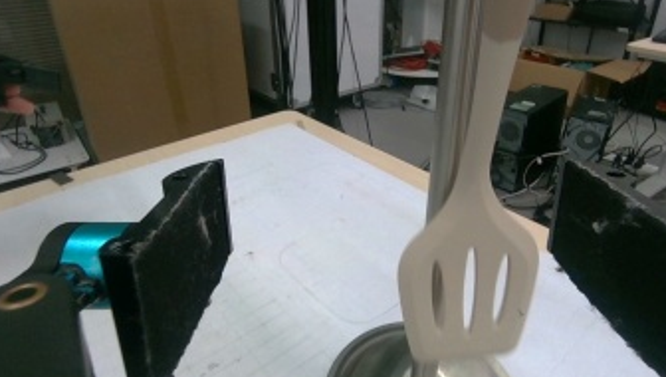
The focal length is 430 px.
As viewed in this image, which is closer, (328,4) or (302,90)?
(328,4)

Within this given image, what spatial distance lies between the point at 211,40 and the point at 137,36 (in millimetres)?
316

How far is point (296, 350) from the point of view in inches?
14.66

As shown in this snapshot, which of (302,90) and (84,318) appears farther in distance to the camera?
(302,90)

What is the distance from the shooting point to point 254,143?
75.0 centimetres

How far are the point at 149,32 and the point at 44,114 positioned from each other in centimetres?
79.2

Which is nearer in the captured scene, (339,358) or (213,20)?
(339,358)

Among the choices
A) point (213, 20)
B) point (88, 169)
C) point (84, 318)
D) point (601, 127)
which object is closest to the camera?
point (84, 318)

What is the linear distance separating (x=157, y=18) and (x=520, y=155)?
5.250 ft

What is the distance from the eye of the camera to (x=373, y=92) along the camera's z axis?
295.1cm

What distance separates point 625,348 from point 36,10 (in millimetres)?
2680

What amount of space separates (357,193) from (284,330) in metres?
0.245

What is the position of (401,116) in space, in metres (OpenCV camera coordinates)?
(0.411, -0.435, 2.559)

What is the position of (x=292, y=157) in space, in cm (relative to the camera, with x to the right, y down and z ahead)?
(-6.4, -5.0, 69.2)

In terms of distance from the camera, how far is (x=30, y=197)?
2.028 feet

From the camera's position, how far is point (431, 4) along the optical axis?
2.875 m

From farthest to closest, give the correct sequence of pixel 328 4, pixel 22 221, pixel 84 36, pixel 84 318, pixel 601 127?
pixel 84 36 → pixel 601 127 → pixel 328 4 → pixel 22 221 → pixel 84 318

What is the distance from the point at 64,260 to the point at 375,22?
272.1 cm

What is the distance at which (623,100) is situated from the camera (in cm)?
233.4

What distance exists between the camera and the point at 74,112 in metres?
2.306

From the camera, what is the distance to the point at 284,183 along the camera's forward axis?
2.034 ft

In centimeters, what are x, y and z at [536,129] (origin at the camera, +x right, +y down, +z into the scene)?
(79.9, -23.0, 165.9)

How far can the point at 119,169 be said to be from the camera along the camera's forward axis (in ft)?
2.249
